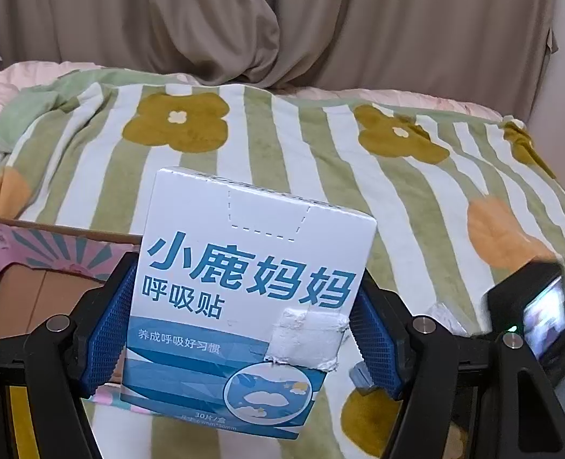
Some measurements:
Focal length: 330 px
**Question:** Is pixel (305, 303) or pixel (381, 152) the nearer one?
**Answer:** Pixel (305, 303).

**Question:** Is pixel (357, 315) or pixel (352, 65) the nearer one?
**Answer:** Pixel (357, 315).

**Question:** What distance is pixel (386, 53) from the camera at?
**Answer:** 98.0 centimetres.

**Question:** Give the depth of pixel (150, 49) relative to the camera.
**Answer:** 89.8 centimetres.

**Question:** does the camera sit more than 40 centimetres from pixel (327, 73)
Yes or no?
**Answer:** Yes.

